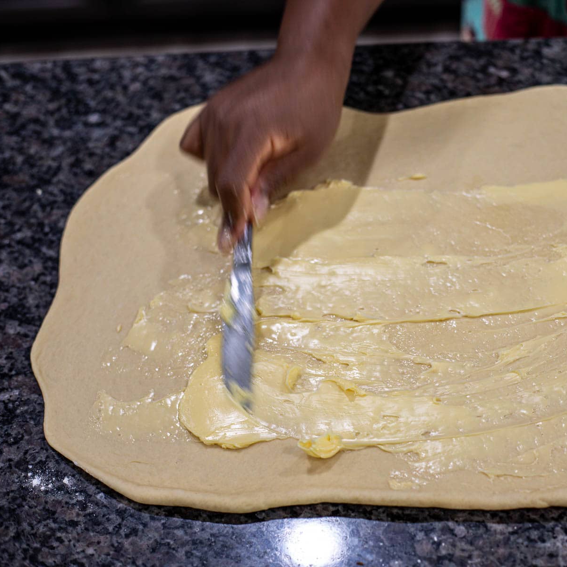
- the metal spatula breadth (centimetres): 1.9
